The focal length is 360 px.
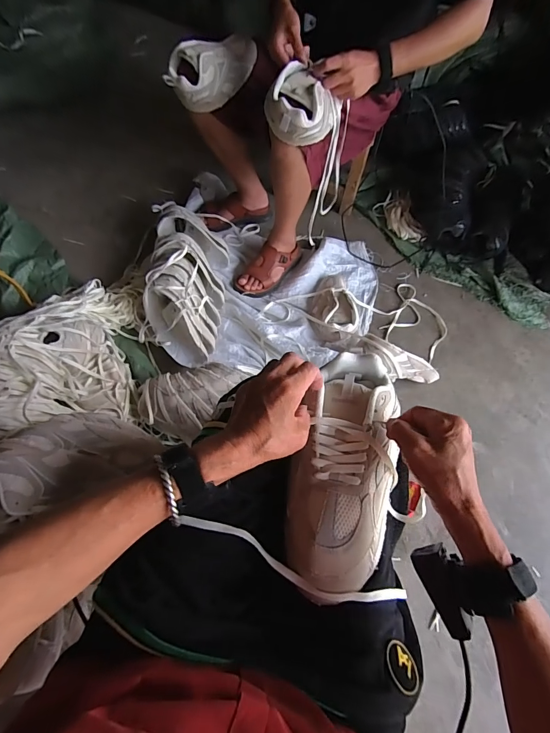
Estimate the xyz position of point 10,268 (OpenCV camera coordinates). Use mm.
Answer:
(-994, -367, 1370)

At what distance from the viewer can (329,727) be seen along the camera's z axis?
0.297 meters

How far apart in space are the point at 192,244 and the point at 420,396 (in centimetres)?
85.7

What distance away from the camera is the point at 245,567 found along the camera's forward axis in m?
0.378

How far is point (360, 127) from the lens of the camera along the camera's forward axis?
0.995 meters

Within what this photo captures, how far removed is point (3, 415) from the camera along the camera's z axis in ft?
2.354

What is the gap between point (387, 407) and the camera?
1.416 feet

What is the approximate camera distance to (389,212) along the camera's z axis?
1.461 meters

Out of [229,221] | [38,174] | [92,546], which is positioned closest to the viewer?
[92,546]

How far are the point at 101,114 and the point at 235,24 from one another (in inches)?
36.51

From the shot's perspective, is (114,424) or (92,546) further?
(114,424)

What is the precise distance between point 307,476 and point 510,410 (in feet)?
3.291

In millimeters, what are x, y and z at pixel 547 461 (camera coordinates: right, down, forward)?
(801, 279, 1070)

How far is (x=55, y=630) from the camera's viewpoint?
60.6 centimetres

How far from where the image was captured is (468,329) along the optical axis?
126.3 centimetres

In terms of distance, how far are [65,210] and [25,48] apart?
25.96 inches

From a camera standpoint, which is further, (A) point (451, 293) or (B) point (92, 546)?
(A) point (451, 293)

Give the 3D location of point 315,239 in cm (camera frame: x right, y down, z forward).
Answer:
(14.8, -46.4, 133.4)

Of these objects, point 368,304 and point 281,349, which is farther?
point 368,304

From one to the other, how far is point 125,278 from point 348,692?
1261mm

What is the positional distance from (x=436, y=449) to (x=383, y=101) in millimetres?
1020

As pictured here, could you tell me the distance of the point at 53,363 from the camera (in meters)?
0.847

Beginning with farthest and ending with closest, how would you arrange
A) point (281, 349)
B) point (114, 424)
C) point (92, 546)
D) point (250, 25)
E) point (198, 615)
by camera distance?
1. point (250, 25)
2. point (281, 349)
3. point (114, 424)
4. point (198, 615)
5. point (92, 546)
